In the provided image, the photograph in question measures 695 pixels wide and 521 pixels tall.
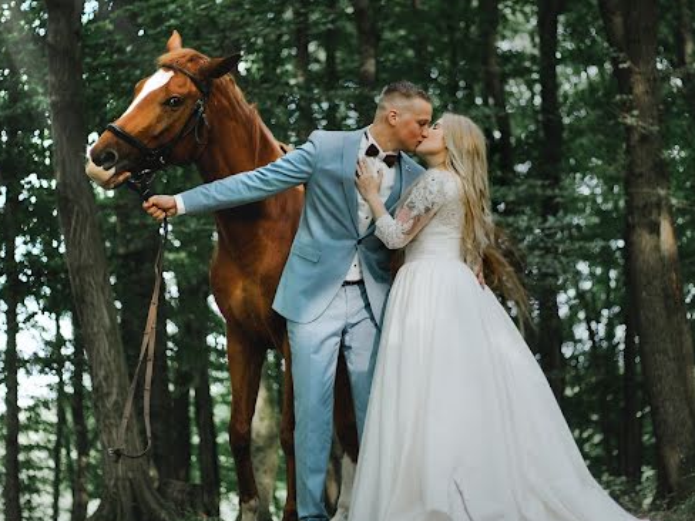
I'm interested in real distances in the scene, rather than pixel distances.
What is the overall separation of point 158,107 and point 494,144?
45.4ft

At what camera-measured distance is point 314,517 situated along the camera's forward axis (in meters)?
7.37

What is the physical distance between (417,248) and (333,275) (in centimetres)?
55

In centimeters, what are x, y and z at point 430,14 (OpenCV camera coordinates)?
(150, -443, 2184)

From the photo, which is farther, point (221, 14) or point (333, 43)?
point (333, 43)

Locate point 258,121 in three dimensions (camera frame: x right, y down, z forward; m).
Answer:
(-0.60, -0.94, 8.27)

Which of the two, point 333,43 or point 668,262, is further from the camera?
point 333,43

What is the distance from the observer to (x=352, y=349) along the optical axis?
7725 millimetres

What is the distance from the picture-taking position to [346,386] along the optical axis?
26.8ft

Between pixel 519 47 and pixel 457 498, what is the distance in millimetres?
20510

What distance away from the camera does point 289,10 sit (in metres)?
15.9

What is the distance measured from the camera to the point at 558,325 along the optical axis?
20.9 metres

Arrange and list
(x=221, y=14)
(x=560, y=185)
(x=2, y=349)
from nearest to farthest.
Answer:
(x=221, y=14), (x=560, y=185), (x=2, y=349)

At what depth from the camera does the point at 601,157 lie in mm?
21907

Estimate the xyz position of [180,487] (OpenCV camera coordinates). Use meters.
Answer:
(-1.84, 2.50, 13.62)

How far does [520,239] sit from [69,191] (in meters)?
7.49

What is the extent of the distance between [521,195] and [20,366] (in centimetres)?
902

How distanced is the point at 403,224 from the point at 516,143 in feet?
52.2

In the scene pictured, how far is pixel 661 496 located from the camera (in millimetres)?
14332

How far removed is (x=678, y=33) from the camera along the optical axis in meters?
20.4

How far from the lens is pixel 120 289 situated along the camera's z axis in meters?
16.4

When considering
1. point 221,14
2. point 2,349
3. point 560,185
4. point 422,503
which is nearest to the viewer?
point 422,503
